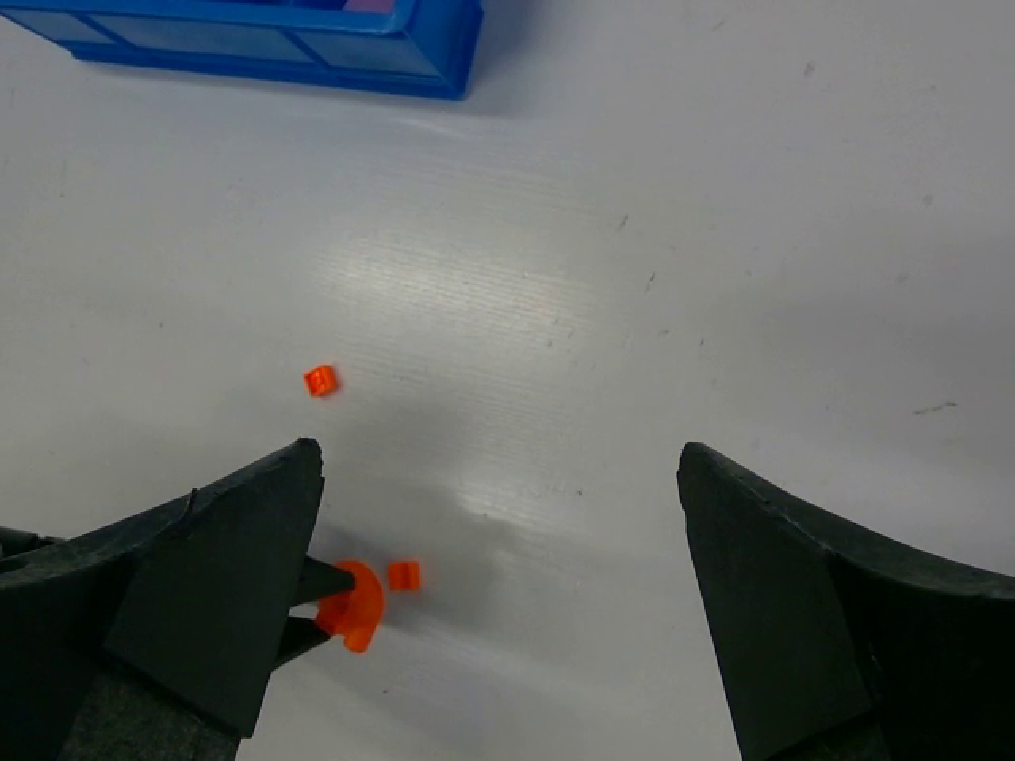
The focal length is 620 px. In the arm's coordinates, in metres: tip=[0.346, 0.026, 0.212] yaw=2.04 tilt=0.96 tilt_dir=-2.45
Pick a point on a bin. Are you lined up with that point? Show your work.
Bin: at (430, 54)
Going straight down, the gripper lands at: (628, 430)
Gap right in the picture ≈ -0.095 m
Gap up in the picture ≈ 0.200 m
Picture right, in the arm's axes = (cos(yaw), sin(yaw)) = (cos(2.04), sin(2.04)) = (-0.452, 0.892)
Picture up, in the arm's axes = (-sin(yaw), cos(yaw)) = (-0.892, -0.452)
Move = gap right × picture right + gap up × picture up = -0.095 × (-0.452, 0.892) + 0.200 × (-0.892, -0.452) = (-0.135, -0.175) m
Goal = tip + move = (0.346, 0.026) + (-0.135, -0.175) = (0.211, -0.149) m
Length of the move = √((-0.135)² + (-0.175)²) = 0.221 m
Lined up (within 0.02 m)? 0.221 ≥ 0.02, so no
